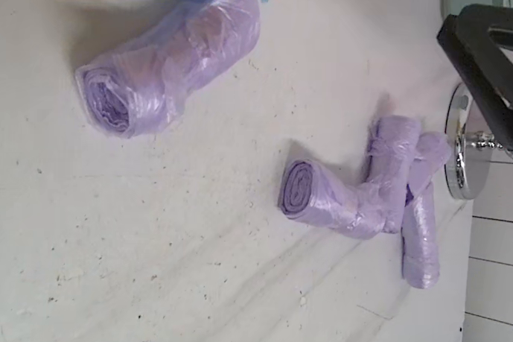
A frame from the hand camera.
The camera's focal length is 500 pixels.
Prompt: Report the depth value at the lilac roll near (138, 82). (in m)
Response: roughly 0.213 m

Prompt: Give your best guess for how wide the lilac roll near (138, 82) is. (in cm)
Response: roughly 3.5 cm

